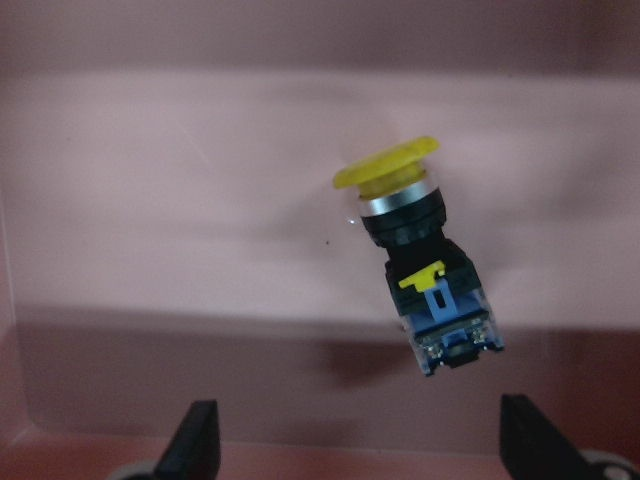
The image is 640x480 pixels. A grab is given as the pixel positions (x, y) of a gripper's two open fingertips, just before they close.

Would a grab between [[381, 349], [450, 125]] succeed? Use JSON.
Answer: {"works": true}

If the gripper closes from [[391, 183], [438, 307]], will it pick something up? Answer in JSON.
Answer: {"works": false, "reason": "too_narrow"}

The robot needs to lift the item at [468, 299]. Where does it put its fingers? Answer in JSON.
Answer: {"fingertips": [[351, 269], [481, 223]]}

